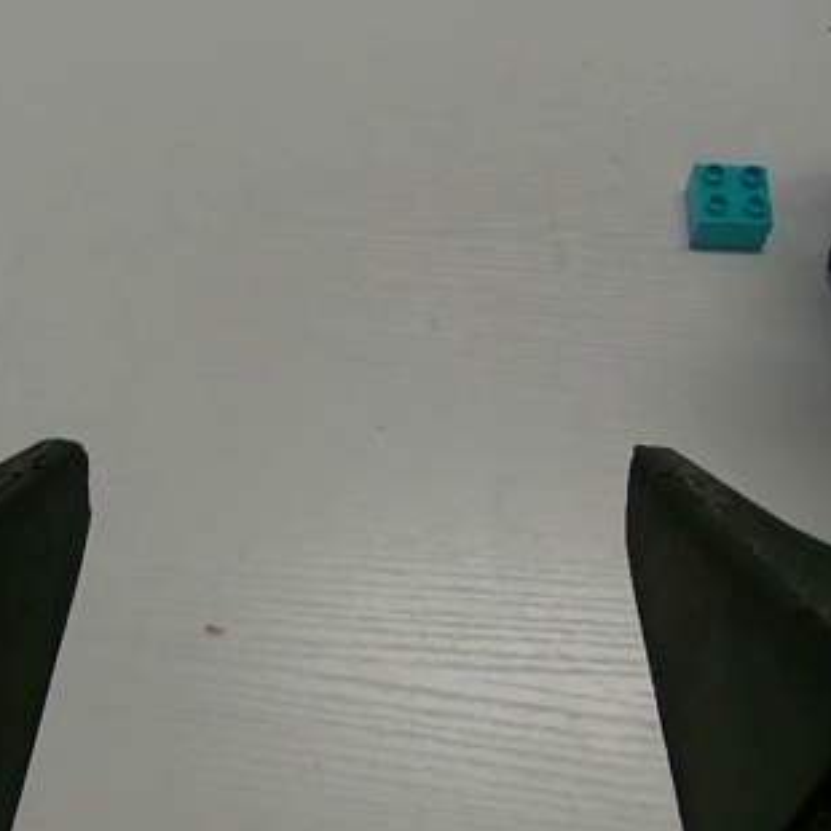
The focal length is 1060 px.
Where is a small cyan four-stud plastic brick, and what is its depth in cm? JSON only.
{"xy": [727, 205], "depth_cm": 44.2}
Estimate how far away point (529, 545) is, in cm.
39.7
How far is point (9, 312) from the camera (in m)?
0.46
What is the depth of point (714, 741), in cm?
10.9
